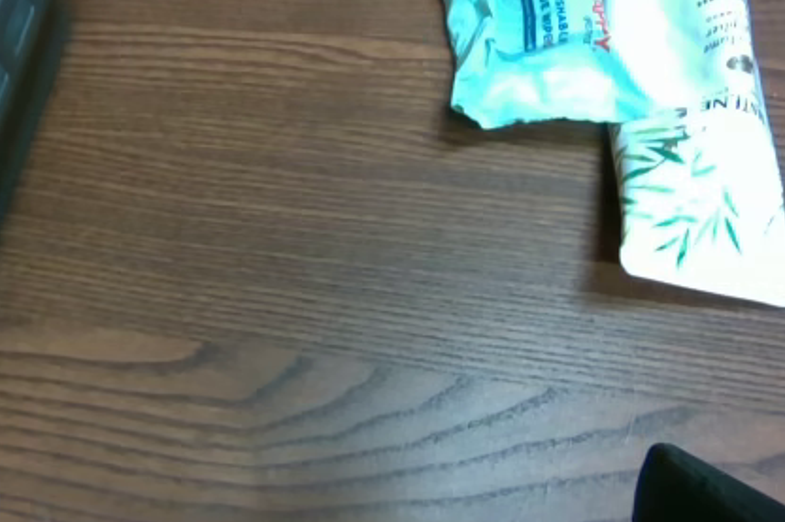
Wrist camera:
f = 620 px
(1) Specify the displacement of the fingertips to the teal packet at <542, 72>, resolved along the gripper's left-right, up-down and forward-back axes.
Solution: Right: 9.6 centimetres; up: 3.2 centimetres; forward: 18.5 centimetres
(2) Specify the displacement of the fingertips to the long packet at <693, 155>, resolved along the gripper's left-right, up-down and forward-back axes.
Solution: Right: 14.2 centimetres; up: 0.9 centimetres; forward: 14.6 centimetres
